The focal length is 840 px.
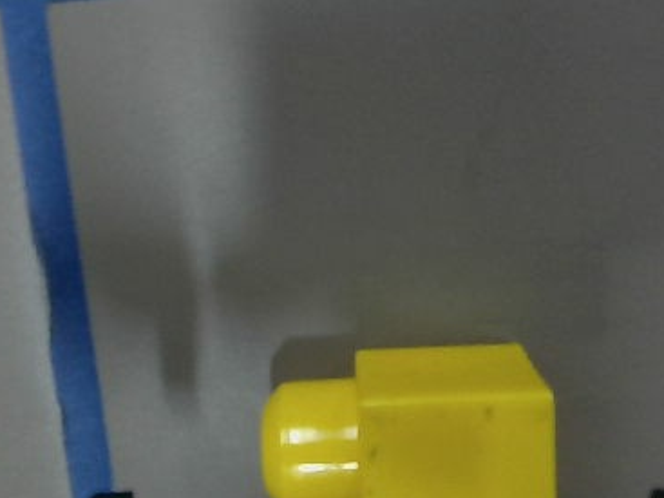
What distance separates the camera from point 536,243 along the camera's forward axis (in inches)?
6.74

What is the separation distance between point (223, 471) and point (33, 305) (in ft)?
0.174

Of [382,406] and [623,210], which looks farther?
[623,210]

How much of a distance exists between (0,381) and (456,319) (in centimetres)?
9.6

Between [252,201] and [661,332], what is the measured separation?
0.088 metres

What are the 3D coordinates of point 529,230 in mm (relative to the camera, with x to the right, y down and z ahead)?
(40, -4, 171)

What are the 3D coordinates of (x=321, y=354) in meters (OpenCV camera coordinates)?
(-0.002, 0.022, 0.176)

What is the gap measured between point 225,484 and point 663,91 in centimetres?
12.1

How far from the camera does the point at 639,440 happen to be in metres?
0.179

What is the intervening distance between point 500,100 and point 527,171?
1.5cm

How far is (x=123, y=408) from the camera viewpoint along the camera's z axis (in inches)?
7.04

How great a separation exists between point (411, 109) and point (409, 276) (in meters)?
0.034

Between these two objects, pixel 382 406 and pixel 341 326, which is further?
pixel 341 326

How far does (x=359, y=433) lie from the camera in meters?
0.149

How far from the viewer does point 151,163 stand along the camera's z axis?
169 millimetres

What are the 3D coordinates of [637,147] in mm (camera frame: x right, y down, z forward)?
(61, -20, 168)

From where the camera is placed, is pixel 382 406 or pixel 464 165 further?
pixel 464 165

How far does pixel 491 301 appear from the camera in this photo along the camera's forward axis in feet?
0.569

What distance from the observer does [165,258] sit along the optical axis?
17.3cm

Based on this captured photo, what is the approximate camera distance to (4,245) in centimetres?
17.3

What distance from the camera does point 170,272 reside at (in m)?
0.173
